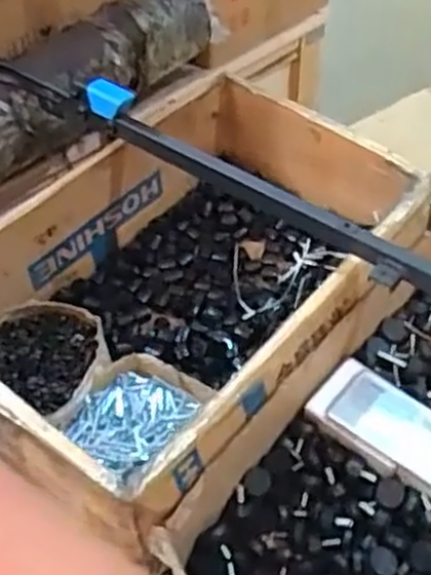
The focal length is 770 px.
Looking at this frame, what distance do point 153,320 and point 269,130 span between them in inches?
11.49

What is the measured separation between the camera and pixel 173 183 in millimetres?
1064

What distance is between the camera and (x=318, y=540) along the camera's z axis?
77.3cm

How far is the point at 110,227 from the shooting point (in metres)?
1.027

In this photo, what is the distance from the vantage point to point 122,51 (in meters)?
1.105

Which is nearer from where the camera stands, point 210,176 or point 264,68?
point 210,176

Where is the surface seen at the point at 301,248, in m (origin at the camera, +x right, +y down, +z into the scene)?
(0.115, -0.052, 1.028)

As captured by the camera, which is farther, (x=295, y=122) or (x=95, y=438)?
(x=295, y=122)

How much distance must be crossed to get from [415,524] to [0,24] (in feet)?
2.736

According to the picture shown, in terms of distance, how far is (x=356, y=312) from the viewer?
0.824m

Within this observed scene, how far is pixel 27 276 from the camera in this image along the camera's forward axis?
93.7 centimetres

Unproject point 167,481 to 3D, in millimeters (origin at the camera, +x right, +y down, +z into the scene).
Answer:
(-40, 169, 703)

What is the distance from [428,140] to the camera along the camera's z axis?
6.581 feet

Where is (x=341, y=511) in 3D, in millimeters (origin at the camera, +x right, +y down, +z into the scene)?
(127, 223, 785)

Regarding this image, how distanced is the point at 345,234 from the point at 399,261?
6.5 centimetres

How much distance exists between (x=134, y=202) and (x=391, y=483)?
1.615 ft

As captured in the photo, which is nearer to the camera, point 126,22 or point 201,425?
point 201,425

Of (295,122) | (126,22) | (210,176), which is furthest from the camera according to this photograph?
(126,22)

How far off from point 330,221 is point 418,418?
8.90 inches

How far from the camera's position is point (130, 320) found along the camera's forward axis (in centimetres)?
98.0

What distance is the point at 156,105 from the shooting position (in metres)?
1.346

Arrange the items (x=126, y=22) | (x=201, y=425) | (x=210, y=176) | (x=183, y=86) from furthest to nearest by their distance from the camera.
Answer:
(x=183, y=86) > (x=126, y=22) > (x=210, y=176) > (x=201, y=425)

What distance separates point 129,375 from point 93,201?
23.1 centimetres
